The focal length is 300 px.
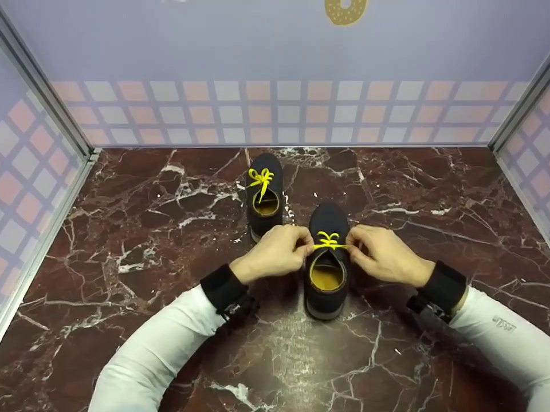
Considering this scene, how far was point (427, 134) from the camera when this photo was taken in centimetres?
86.5

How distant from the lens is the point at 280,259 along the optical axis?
48.8cm

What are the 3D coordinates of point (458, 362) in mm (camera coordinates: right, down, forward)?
(324, 276, 509)

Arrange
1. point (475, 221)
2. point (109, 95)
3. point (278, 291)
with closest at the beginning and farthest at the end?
1. point (278, 291)
2. point (475, 221)
3. point (109, 95)

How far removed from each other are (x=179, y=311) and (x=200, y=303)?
0.031 m

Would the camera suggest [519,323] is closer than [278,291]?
Yes

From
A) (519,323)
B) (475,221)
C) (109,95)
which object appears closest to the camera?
(519,323)

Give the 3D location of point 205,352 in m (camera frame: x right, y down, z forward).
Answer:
(-0.123, 0.261, 0.537)

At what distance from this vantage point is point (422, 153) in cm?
84.2

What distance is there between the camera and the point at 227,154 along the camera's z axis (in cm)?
85.0

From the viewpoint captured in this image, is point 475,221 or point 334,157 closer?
point 475,221

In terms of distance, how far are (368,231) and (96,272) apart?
0.552 metres

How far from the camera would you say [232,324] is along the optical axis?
0.562 m

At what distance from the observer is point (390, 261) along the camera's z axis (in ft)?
1.616

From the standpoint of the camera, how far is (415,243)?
658 millimetres

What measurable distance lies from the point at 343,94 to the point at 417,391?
2.199 ft

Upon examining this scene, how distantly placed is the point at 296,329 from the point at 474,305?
0.975ft

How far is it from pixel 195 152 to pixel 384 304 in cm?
62.3

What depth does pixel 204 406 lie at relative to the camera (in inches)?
18.92

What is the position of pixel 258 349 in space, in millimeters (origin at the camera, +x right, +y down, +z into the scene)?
(-29, 256, 533)

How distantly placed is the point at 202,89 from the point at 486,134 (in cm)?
81.3

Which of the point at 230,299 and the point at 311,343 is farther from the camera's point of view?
the point at 311,343

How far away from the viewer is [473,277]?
1.988 ft
